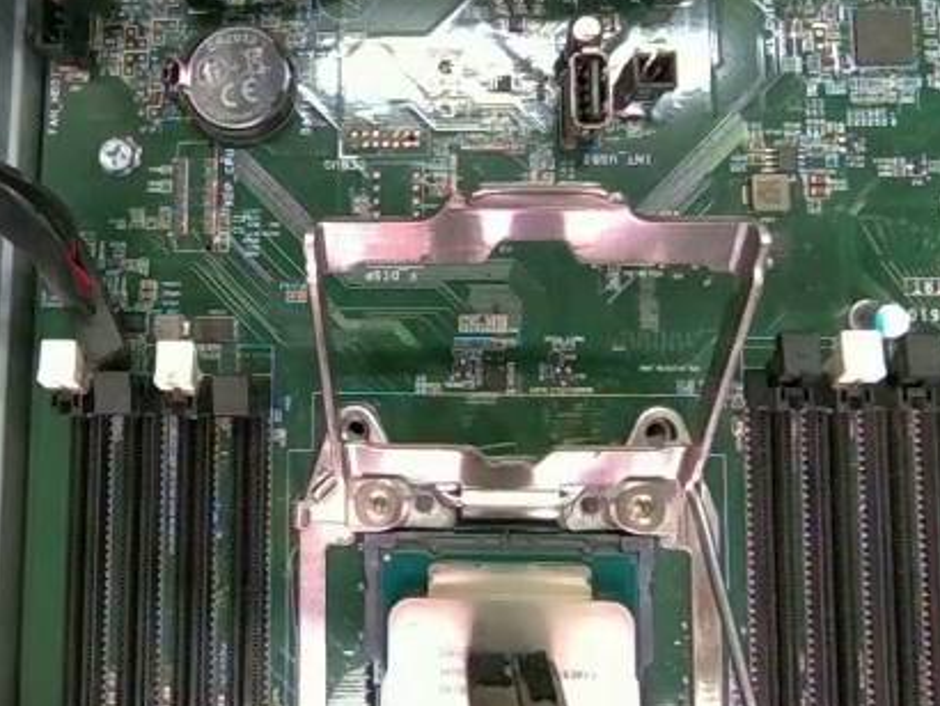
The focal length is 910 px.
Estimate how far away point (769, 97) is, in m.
0.171
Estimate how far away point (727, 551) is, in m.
0.161
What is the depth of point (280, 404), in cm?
17.0
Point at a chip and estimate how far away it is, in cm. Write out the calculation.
Location: (881, 28)
Edge pixels: (854, 37), (913, 37)
Size in pixels = 913 − 854 = 59 px
Real size ≈ 1.1 cm
Distance from the camera = focal length × real size ÷ size in pixels = 910 × 1.1 ÷ 59 = 17.0 cm
